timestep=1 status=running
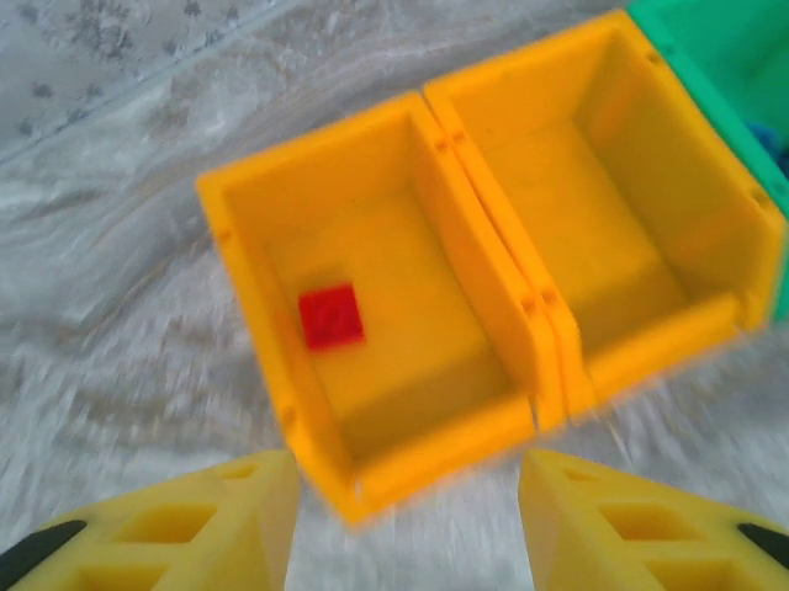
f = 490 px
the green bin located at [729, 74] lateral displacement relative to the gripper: 22.0cm right.
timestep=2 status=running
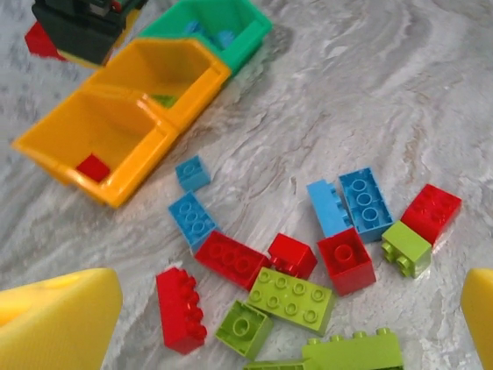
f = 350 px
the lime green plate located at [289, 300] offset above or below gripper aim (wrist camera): 14.1cm down.
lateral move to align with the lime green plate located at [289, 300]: 0.1cm right.
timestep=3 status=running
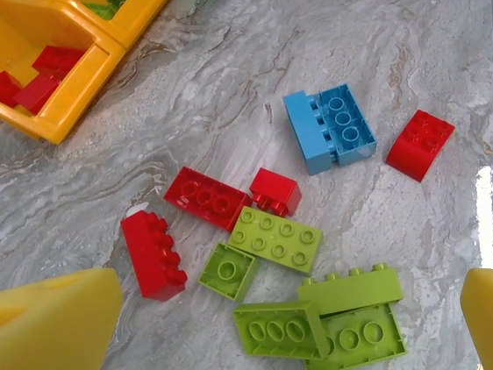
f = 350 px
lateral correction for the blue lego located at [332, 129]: 3.5cm right.
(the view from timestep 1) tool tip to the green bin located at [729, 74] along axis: 29.5cm.
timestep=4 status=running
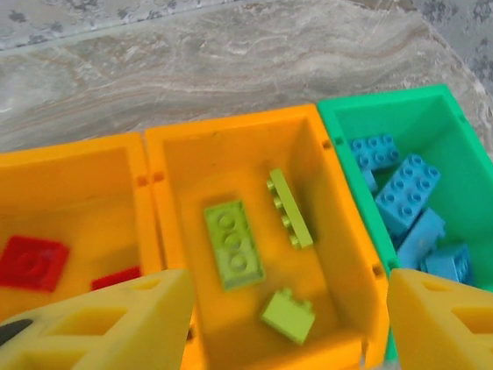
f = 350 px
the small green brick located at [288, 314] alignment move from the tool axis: 0.0cm left and 11.8cm down.
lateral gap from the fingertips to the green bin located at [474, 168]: 14.4cm right.
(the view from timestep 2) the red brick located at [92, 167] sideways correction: 25.9cm left.
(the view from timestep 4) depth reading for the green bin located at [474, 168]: 26.5cm.
